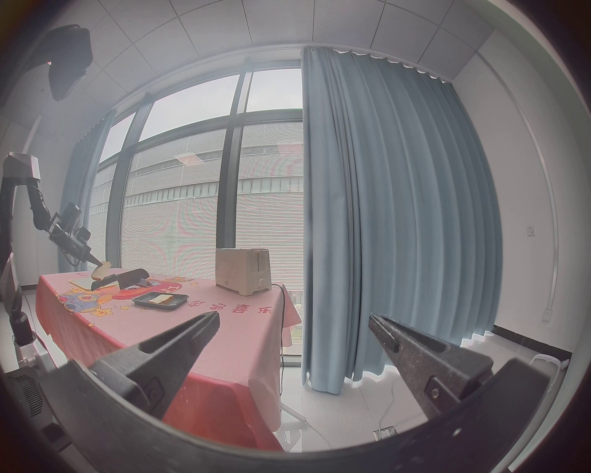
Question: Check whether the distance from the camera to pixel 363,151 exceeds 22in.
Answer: yes

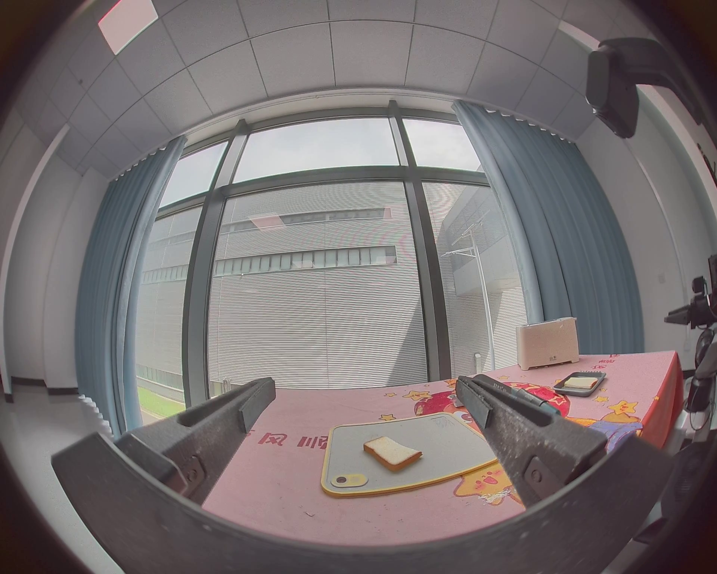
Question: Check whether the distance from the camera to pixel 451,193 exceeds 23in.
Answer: yes

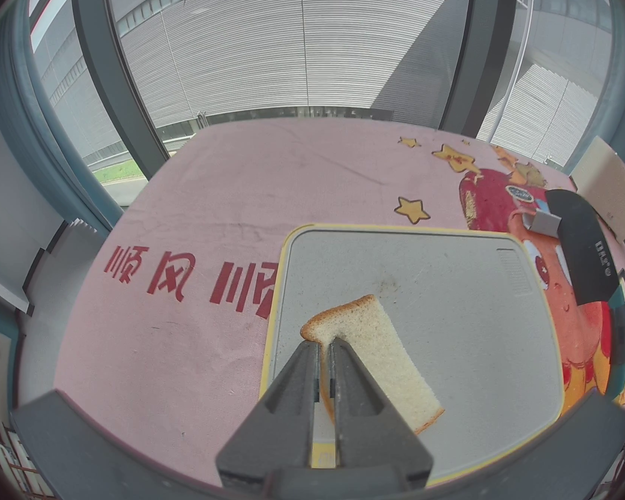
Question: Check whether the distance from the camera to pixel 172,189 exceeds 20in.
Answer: no

